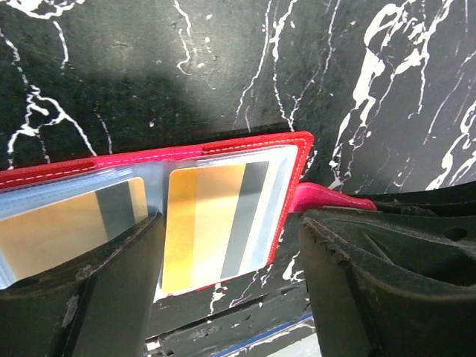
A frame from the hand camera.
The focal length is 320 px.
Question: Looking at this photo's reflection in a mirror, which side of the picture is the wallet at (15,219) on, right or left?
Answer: right

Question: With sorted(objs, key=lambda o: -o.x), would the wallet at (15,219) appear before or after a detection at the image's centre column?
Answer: after

